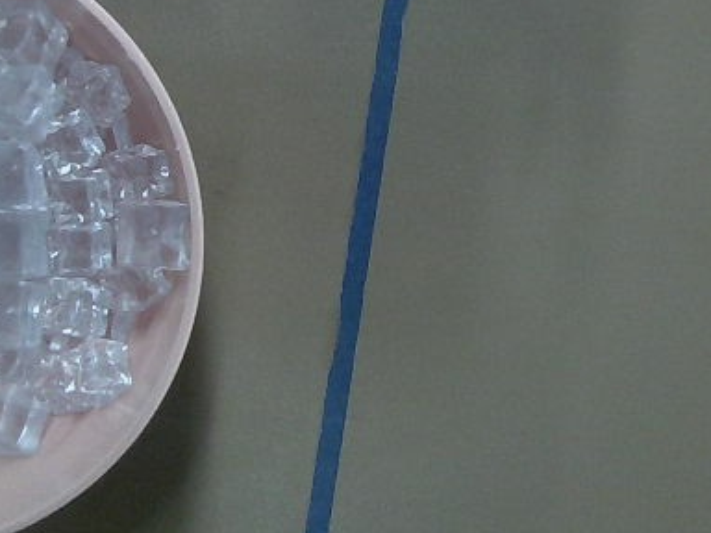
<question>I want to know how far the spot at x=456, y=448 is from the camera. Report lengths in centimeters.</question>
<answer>37.8</answer>
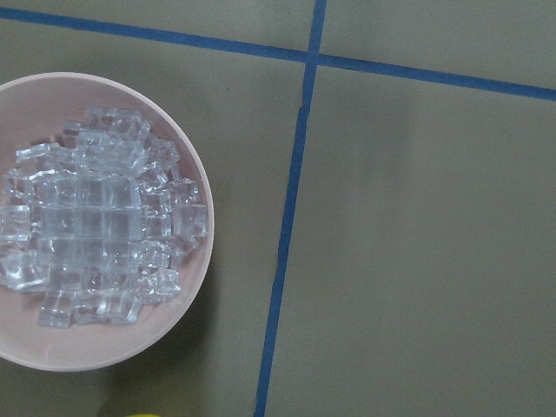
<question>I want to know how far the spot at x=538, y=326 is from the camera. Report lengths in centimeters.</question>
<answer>37.4</answer>
